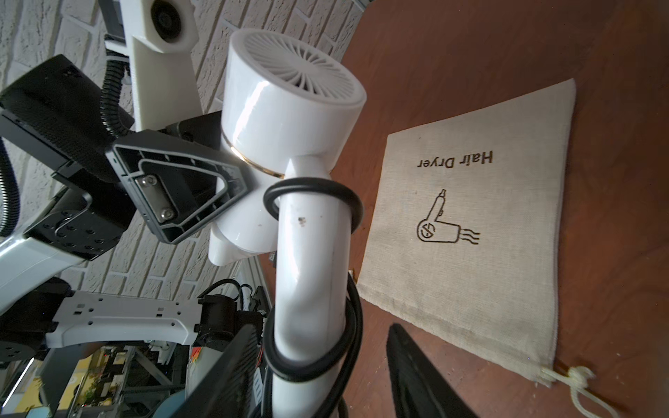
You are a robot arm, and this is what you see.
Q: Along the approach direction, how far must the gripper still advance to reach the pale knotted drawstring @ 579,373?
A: ~3.8 cm
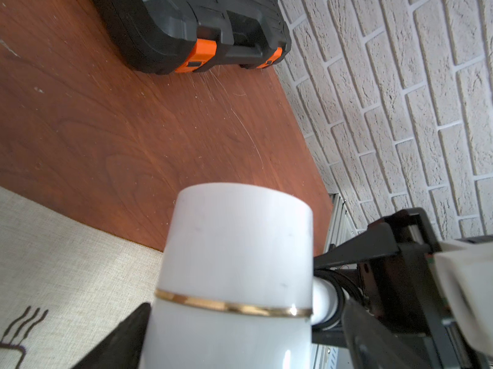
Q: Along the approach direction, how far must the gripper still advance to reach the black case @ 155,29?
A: ~16.9 cm
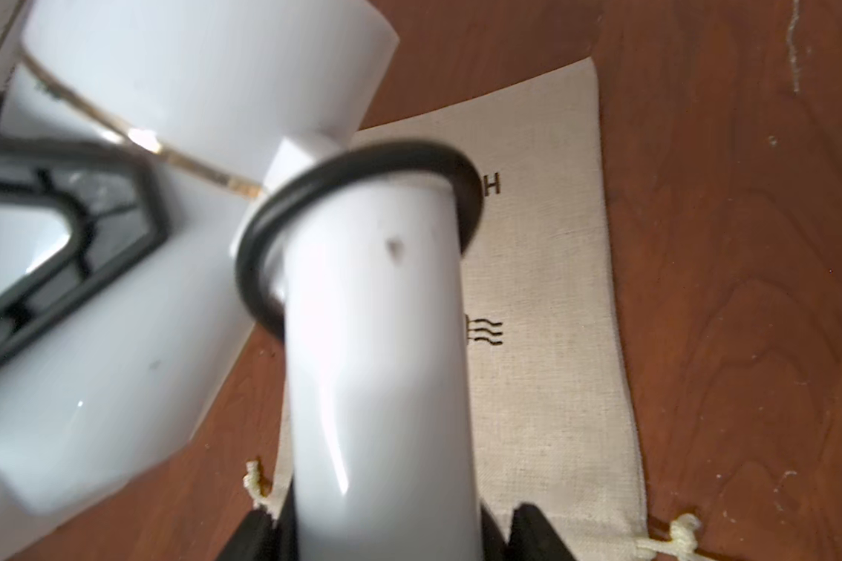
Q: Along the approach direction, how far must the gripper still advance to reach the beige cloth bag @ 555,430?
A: ~12.4 cm
